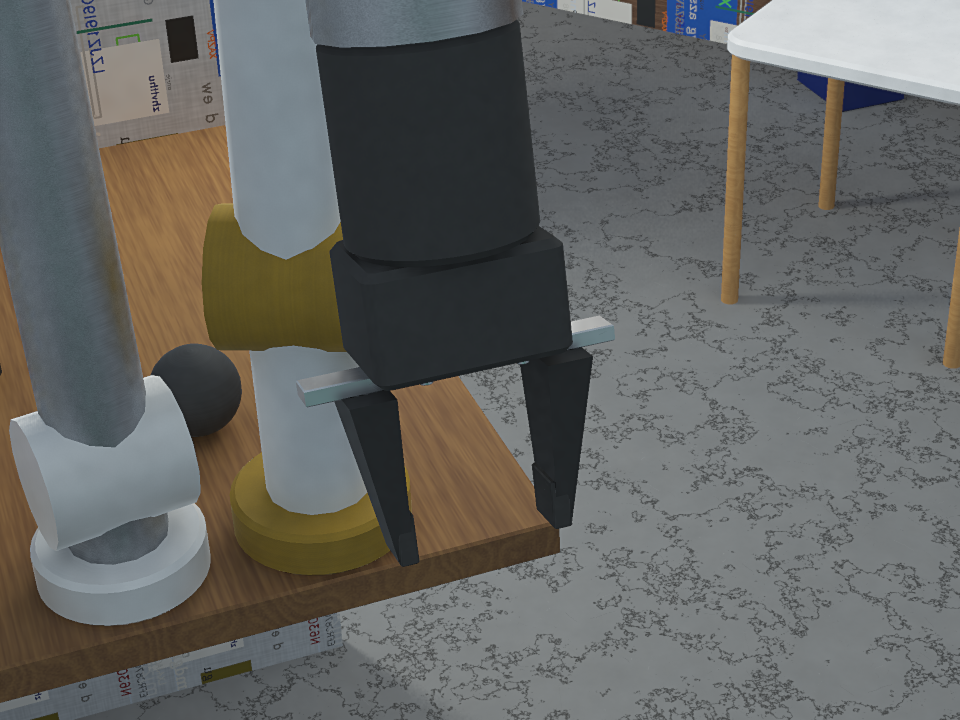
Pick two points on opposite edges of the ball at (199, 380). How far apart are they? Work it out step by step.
Real size ≈ 6.8 cm
Edge pixels: (177, 347), (227, 423)
Size in pixels = √((227 - 177)² + (423 - 347)²) = 91 px
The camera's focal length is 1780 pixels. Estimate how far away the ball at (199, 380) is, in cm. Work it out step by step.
Distance = focal length · real size / size in pixels = 1780 · 6.8 / 91 = 133.0 cm
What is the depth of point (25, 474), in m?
1.164
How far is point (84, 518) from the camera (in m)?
1.128
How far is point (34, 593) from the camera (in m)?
1.205
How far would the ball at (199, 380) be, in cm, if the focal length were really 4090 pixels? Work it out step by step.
Distance = focal length · real size / size in pixels = 4090 · 6.8 / 91 = 305.6 cm
